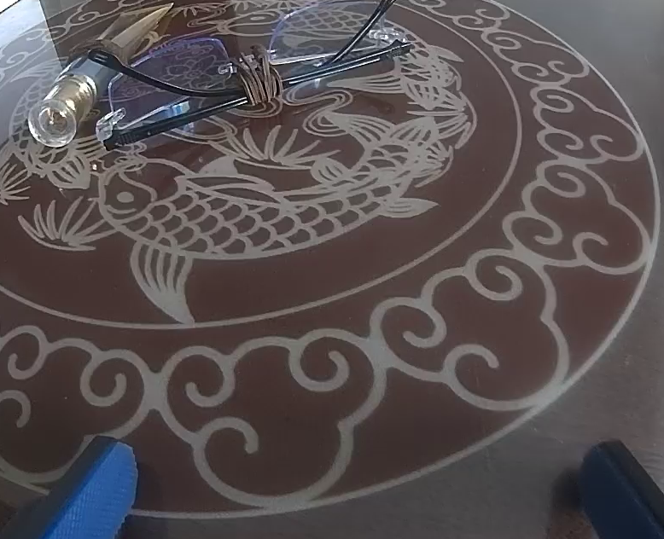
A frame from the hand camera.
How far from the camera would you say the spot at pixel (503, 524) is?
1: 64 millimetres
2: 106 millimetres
2
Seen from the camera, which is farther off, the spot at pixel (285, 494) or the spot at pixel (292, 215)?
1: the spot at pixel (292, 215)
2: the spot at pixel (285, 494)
1
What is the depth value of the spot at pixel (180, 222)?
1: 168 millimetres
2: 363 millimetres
1
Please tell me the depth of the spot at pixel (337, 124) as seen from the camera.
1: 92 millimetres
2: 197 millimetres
2
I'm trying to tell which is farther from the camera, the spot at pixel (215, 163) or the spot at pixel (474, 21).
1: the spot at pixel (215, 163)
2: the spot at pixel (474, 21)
2
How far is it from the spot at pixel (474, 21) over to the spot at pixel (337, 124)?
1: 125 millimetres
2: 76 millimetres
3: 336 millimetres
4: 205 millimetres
1
